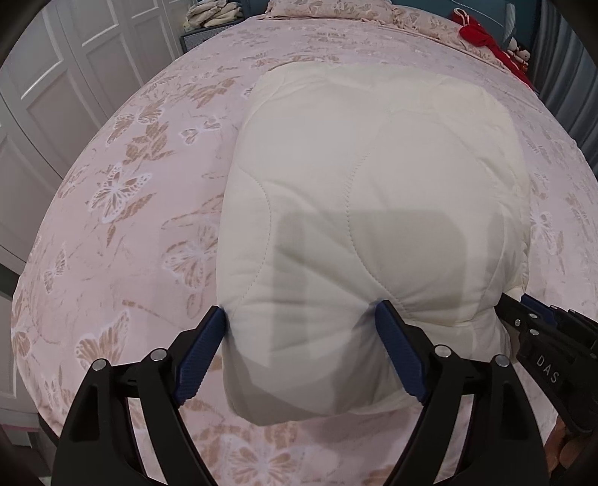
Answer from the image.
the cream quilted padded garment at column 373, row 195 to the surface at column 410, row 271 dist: 41 millimetres.
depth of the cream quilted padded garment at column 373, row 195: 108 millimetres.
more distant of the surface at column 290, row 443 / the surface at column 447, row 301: The surface at column 290, row 443.
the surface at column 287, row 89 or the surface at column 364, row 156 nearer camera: The surface at column 364, row 156.
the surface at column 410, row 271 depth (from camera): 104 millimetres.
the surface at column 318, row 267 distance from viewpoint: 107 millimetres.
